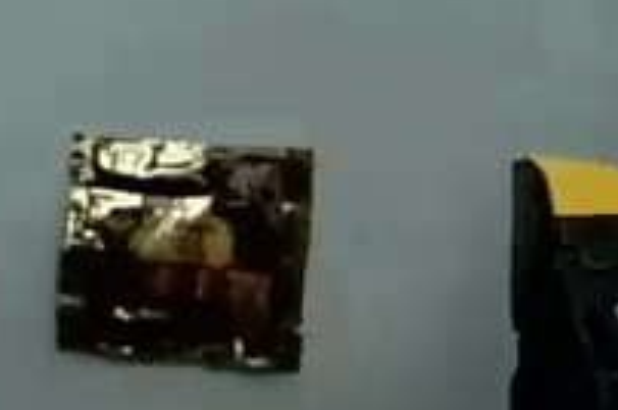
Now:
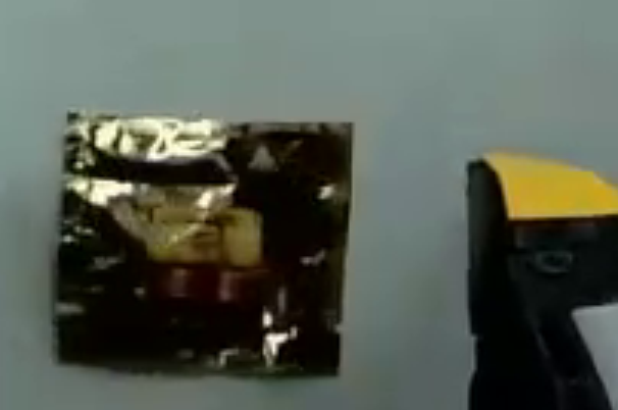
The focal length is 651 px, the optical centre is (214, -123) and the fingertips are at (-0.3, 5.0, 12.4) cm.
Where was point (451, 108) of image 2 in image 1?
[429, 133]
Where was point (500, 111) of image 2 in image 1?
[475, 135]
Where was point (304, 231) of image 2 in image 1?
[269, 241]
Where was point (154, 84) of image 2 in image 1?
[151, 101]
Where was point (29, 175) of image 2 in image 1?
[36, 186]
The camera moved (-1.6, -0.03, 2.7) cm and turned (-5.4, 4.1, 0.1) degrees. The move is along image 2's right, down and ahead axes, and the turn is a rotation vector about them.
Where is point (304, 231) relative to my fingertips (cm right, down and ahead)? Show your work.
Match in image 1: (269, 241)
Lens distortion: significant, but it mostly cancels in the depth
Without the rotation = (269, 241) rotated by (5.4, -4.1, -0.1) degrees = (221, 163)
Disparity in x = 221 - 304 = -83 px
Pixels from centre = 221 - 214 = 7 px
Depth = (focal length * move right - pixels from centre * move ahead) / disparity = (651 * (-1.6) - 7 * 2.7) / (-83) = (-1041.6 - 18.9) / (-83) = -1060.5 / (-83) = 12.8 cm
Right of the camera: about 2.0 cm
Down from the camera: about 7.8 cm
From the fingertips = (right, down, depth) - fingertips = (2.0, 7.8, 12.8) - (-0.3, 5.0, 12.4) = (2.3, 2.8, 0.4) cm
Would the fingertips close on that exact spot? no
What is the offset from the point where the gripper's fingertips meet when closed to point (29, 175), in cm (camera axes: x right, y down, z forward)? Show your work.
Match in image 1: (36, 186)
Lens distortion: too large to triangulate
Depth by eye: about 13.3 cm
Right of the camera: about -4.2 cm
Down from the camera: about 6.8 cm
From the fingertips = (right, down, depth) - fingertips = (-4.2, 6.8, 13.3) - (-0.3, 5.0, 12.4) = (-3.9, 1.8, 0.9) cm
Would the fingertips close on that exact spot? maybe
